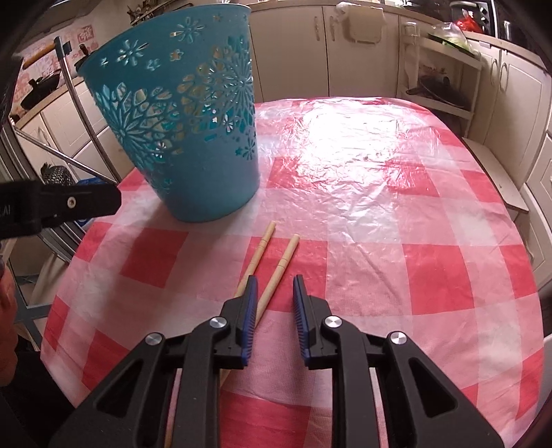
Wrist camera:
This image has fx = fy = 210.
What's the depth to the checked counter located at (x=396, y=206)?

The checked counter located at (x=396, y=206) sits about 0.156 metres away.

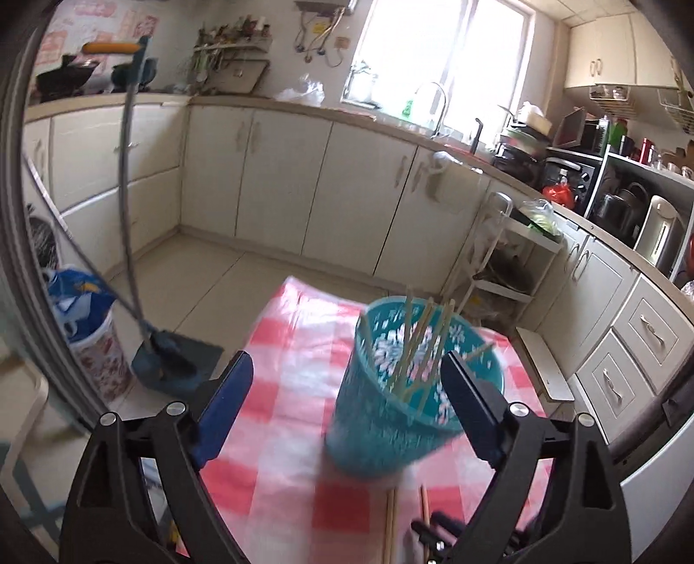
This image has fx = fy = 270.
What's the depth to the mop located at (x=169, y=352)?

The mop located at (x=169, y=352) sits about 0.583 metres away.

